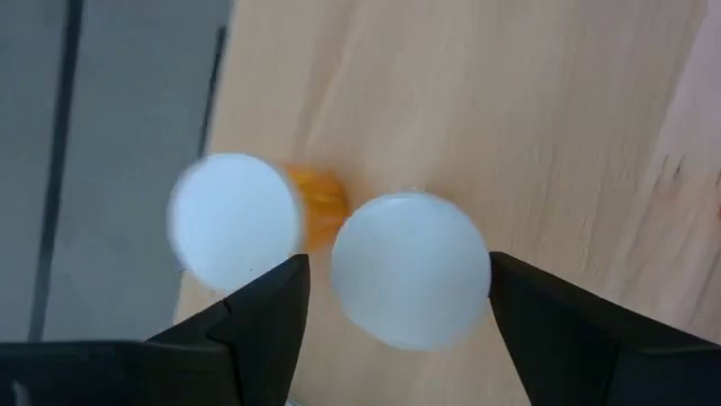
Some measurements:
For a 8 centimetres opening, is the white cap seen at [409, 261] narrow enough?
Yes.
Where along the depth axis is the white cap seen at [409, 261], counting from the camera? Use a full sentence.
The camera is separated from the white cap seen at [409, 261] by 9.3 centimetres.
